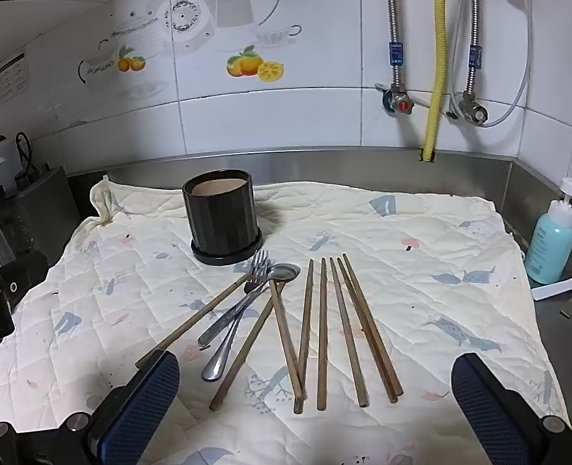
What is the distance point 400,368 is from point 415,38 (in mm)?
504

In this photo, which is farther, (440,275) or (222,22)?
(222,22)

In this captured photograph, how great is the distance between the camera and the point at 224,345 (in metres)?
0.34

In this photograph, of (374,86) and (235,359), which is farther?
(374,86)

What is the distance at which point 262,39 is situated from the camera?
0.48m

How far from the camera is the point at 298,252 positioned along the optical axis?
18.92 inches

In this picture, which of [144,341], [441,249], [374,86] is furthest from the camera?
[374,86]

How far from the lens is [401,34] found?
44.7 cm

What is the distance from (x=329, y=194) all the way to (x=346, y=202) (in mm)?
34

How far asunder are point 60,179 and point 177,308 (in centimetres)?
40.4

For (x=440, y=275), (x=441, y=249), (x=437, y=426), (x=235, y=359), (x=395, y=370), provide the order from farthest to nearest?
(x=441, y=249), (x=440, y=275), (x=235, y=359), (x=395, y=370), (x=437, y=426)

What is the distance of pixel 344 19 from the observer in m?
0.45

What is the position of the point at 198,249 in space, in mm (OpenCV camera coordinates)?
(-136, 24, 487)

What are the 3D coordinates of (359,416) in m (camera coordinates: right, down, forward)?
(0.062, 0.160, 0.245)

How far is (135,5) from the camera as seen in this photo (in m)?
0.45

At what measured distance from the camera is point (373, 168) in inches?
21.84

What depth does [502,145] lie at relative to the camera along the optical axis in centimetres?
51.6

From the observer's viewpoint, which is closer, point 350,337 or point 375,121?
point 350,337

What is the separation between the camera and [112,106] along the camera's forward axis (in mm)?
557

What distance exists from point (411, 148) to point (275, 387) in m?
0.46

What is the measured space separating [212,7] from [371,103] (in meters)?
0.33

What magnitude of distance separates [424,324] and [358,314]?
0.257ft

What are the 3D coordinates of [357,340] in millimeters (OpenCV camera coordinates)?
(75, 115, 326)
